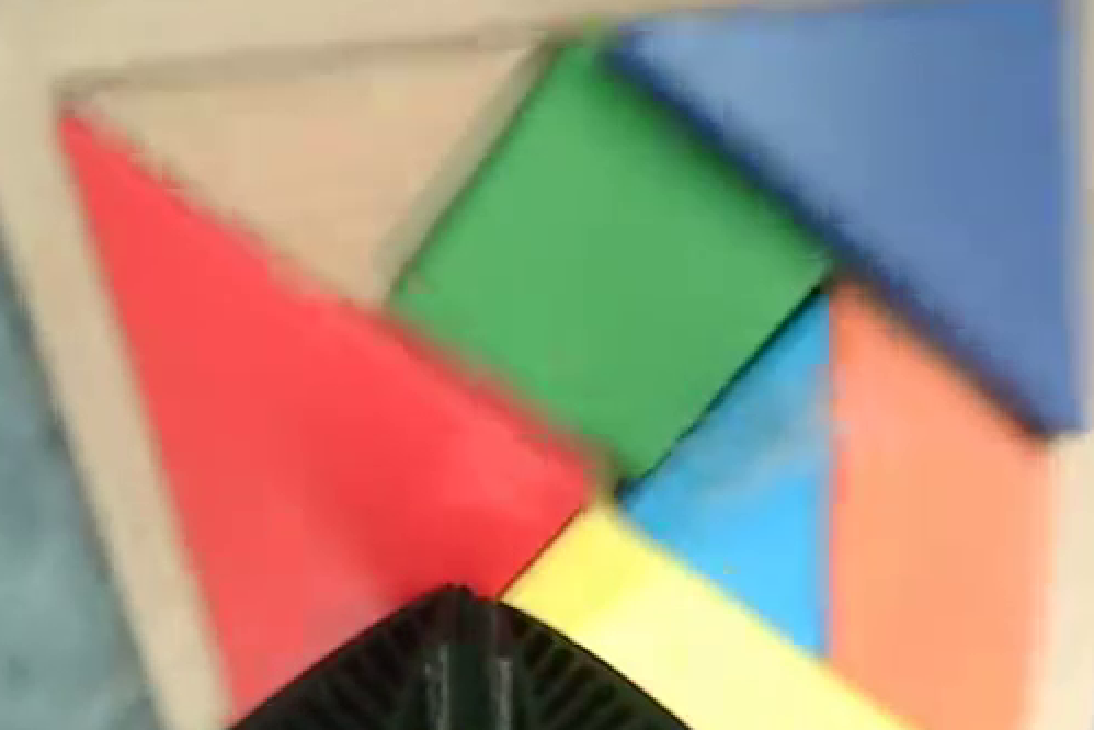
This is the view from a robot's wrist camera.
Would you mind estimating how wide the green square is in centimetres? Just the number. 3.6
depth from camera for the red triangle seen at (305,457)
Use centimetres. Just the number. 11.3
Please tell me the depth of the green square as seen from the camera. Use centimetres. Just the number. 10.8
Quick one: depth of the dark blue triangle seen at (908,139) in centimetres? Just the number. 9.9
